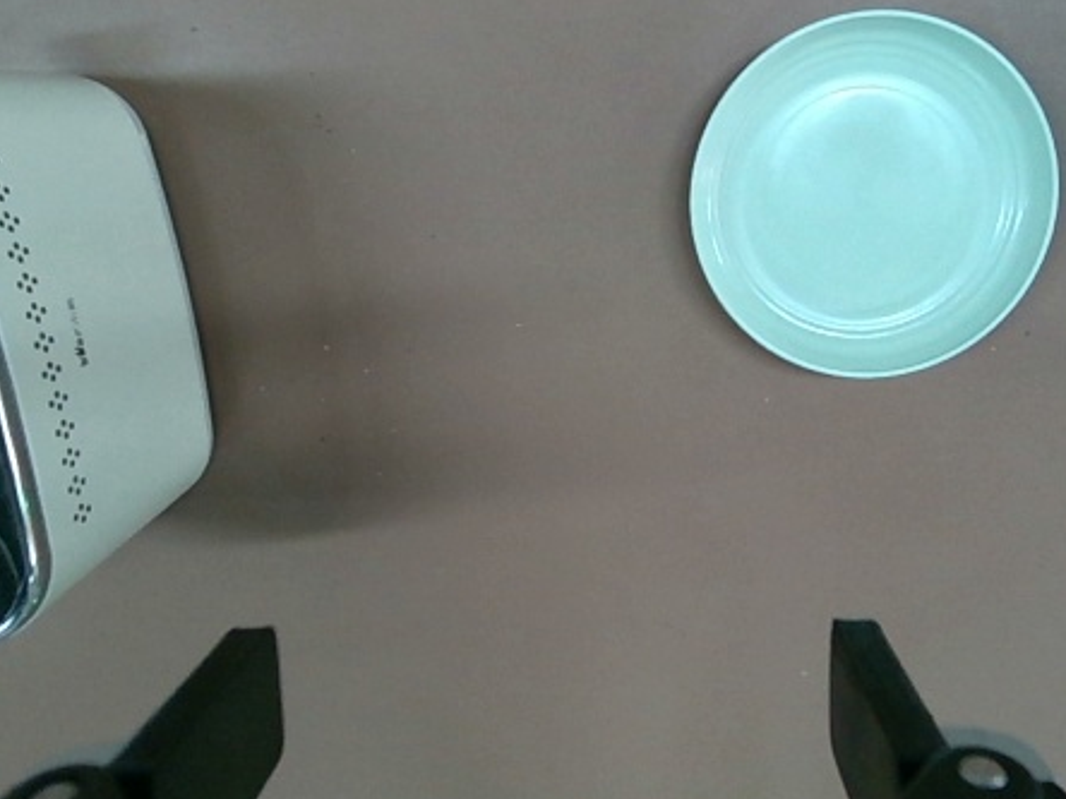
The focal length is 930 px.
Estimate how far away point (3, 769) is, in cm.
61.0
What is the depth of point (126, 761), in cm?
11.6
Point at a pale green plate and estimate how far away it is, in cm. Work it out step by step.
Location: (877, 176)
Edges: (741, 326), (1006, 61)
Apparent span = √((1006 - 741)² + (326 - 61)²) = 375 px
Real span ≈ 20.1 cm
Depth = focal length · real span / apparent span = 930 · 20.1 / 375 = 49.8 cm
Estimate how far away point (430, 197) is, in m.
0.532
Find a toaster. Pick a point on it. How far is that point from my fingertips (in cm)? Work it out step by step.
Where the fingertips would meet: pixel (561, 644), depth ≈ 16.4 cm
Toaster: pixel (27, 416), depth ≈ 38.3 cm
Ahead = object depth - fingertip depth = 38.3 - 16.4 = 21.9 cm
Right of the fingertips ≈ -23.5 cm
Down from the fingertips ≈ -1.1 cm
Straight-line distance = √(ahead² + right² + down²) = √(21.9² + (-23.5)² + (-1.1)²) = 32.1 cm
